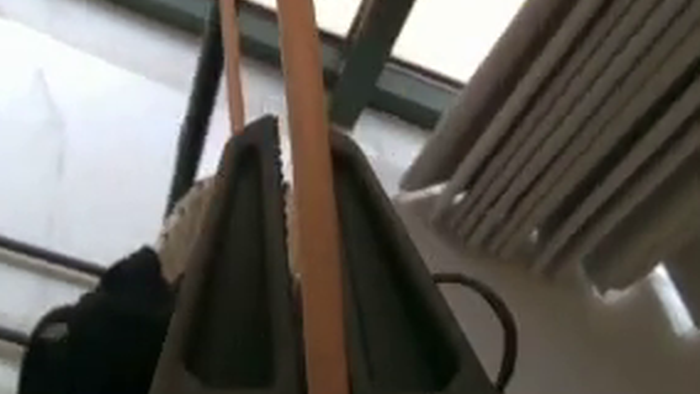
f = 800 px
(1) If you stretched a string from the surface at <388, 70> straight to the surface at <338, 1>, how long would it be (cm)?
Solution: roughly 15.7 centimeters
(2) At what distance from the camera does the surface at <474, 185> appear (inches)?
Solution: Roughly 51.5 inches.
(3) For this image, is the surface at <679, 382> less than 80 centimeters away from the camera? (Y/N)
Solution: N.
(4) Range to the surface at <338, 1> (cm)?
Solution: Close to 145.4 centimeters.
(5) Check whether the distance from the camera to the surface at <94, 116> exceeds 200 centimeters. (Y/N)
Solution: N.
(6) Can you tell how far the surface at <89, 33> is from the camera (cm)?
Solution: That's 131.5 centimeters.
